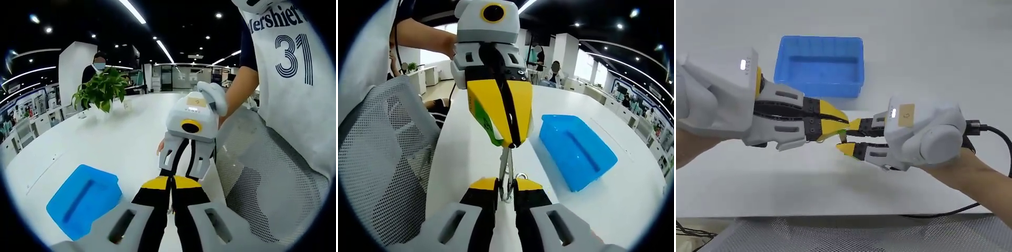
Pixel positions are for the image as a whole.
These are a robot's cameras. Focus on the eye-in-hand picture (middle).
Question: Estimate the distance from the camera to the surface at 446,102. Give it in mm. Leave out the unit.
Answer: 948

Question: how far behind the surface at 469,90, depth-wise, is the small metal washer at 520,175, in mm? Leave out the unit.
Answer: 89

Question: How far does the surface at 427,115 lie from the point of view of this shot, in mm? Leave out the unit.
Answer: 197

Question: Work out how far the surface at 496,121 is from the camera's viewpoint. Give it in mm. Leave out the unit.
Answer: 72

Question: Could you tell me how far apart the surface at 557,135 and the small metal washer at 520,175 really are, in mm? Leave out the unit.
Answer: 95

Question: How far apart, point to point, are the surface at 496,121 and the surface at 427,115, in mm? Leave out the unit.
Answer: 211

Question: does the surface at 549,101 sit closer to the lens than the surface at 475,59 does
Answer: No.

